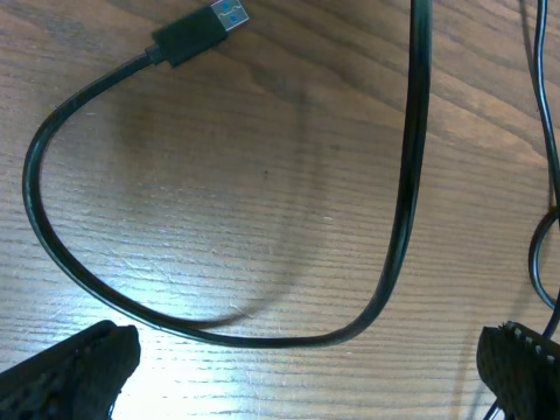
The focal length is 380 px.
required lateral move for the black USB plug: Left.
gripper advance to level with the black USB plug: 0.105m.
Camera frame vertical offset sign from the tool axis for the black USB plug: Up.
